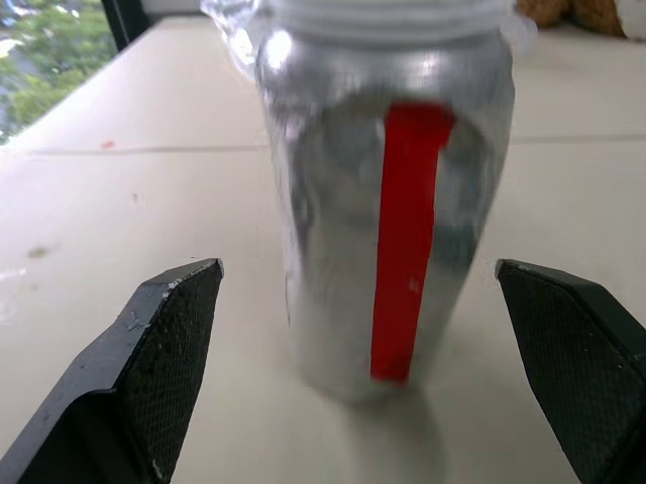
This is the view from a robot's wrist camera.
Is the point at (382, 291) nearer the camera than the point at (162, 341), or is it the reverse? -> The point at (162, 341).
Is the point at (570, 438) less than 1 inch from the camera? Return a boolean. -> False
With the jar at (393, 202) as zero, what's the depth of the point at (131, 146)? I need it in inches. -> ~8.5 inches.
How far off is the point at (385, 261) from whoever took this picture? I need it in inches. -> ~3.4 inches.
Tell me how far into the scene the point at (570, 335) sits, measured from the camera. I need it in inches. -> ~2.8 inches.
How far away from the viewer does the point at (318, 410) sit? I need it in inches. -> ~5.0 inches.
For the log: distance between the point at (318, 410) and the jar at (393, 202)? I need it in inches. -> ~3.3 inches.
